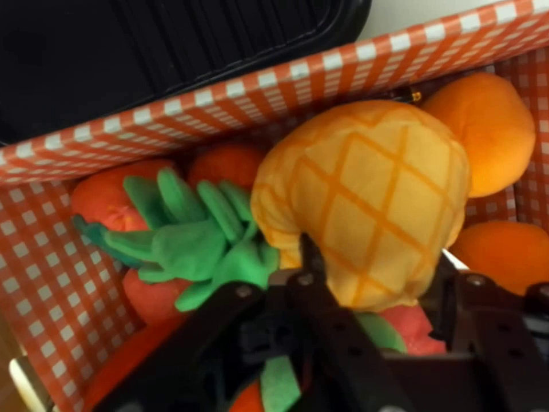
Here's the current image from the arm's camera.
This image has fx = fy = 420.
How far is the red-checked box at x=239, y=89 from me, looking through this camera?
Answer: It's roughly 13.3 centimeters from the lens.
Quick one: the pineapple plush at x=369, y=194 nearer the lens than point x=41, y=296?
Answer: Yes.
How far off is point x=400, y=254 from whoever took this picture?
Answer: The depth is 14.2 centimeters.
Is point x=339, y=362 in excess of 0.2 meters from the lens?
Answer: No.
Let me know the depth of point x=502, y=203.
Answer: Estimated at 23.0 centimeters.
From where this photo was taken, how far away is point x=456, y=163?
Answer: 14.7 centimeters or so.
